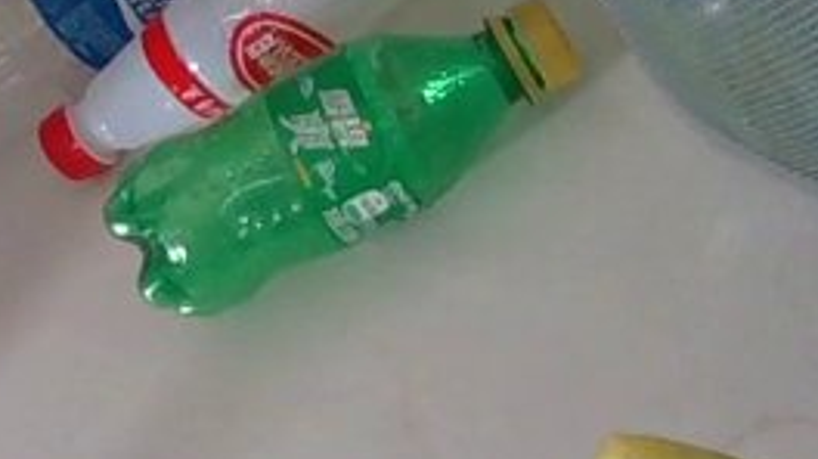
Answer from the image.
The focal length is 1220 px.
1. Should a gripper that must stay clear of the green bottle at (360, 141) avoid moving left from the red cap at (66, 150), as seen by the camera?
no
2. If the wrist camera were rolled a half turn about its viewing axis before the shot, which side of the red cap at (66, 150) would the green bottle at (360, 141) appear on, left or right?
left
